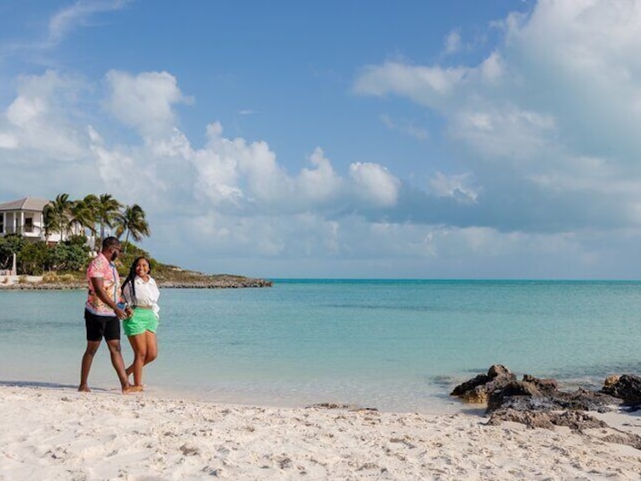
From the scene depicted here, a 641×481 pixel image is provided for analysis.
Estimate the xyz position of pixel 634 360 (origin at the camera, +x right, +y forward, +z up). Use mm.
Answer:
(7487, 14542, -2861)

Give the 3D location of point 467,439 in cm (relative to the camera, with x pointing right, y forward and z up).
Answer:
(145, 601, -196)

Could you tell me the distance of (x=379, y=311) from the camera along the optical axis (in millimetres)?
35314

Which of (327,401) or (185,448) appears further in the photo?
(327,401)

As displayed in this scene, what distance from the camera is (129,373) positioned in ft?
30.5

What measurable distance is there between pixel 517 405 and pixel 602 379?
488 centimetres

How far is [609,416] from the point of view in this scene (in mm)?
8168

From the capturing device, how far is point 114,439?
544cm

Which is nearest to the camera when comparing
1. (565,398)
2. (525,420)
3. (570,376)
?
(525,420)

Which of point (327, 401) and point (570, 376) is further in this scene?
point (570, 376)

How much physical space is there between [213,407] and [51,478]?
120 inches

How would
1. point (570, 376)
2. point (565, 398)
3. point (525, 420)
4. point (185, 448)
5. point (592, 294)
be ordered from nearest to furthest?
point (185, 448) → point (525, 420) → point (565, 398) → point (570, 376) → point (592, 294)

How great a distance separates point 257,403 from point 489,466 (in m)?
4.68

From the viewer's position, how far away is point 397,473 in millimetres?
4795

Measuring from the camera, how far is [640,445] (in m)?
6.05

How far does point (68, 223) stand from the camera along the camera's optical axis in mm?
68821

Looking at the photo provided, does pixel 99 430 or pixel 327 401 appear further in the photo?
pixel 327 401

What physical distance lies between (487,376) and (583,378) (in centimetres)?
303

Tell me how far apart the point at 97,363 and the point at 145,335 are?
13.9ft

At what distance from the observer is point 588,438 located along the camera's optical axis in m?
6.23

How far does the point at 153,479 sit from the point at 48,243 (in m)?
72.2

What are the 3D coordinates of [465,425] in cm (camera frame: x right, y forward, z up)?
(163, 687, -208)

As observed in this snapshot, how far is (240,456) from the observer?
512cm
